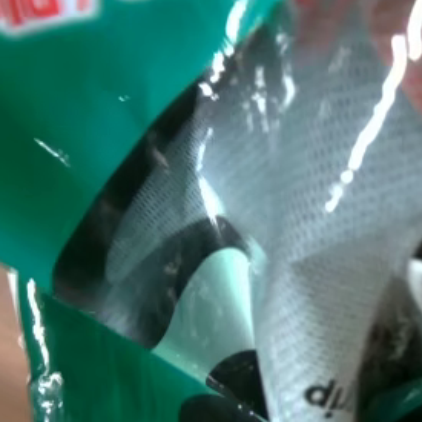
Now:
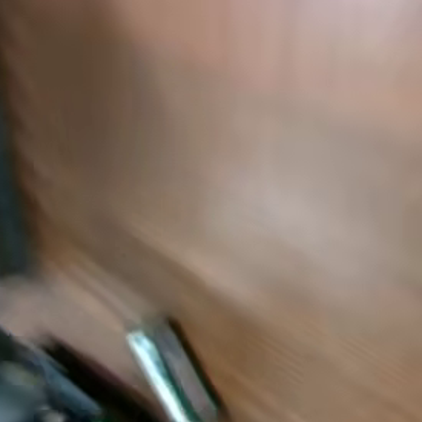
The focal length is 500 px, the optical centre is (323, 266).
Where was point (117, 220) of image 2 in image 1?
out of view
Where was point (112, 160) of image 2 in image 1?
out of view
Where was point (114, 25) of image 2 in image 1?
out of view
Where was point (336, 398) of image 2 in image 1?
out of view
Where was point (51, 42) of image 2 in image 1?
out of view
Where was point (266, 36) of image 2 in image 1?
out of view
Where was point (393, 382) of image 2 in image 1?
out of view
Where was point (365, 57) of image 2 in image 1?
out of view
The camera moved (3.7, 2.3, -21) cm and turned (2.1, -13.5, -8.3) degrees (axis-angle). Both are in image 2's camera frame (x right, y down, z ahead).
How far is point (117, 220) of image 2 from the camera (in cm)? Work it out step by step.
In image 1: out of view, so can't triangulate
Depth by eye ≈ 39.3 cm
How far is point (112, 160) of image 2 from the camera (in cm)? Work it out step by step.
In image 1: out of view, so can't triangulate
Depth by eye ≈ 36.8 cm
